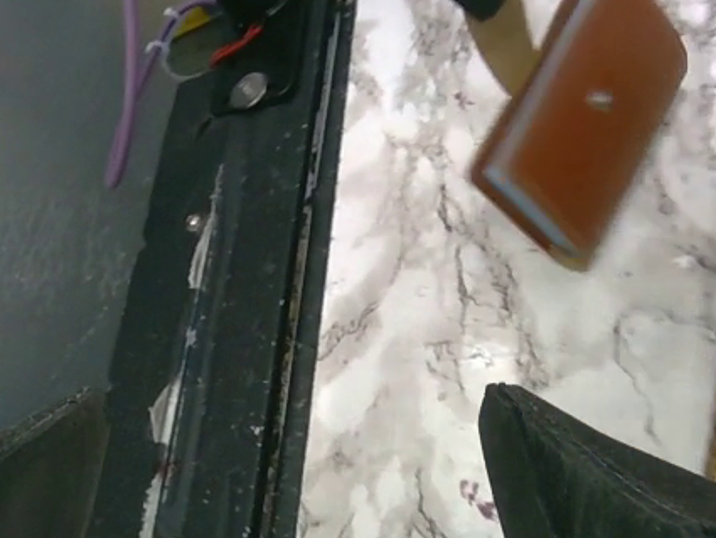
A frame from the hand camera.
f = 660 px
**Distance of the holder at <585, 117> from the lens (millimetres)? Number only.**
269

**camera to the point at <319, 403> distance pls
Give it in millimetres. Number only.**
334

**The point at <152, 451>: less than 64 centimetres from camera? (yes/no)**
Yes.

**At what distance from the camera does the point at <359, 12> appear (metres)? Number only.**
0.456

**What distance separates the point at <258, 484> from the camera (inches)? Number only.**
13.0

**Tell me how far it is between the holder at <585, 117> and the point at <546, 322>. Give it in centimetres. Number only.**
8.9

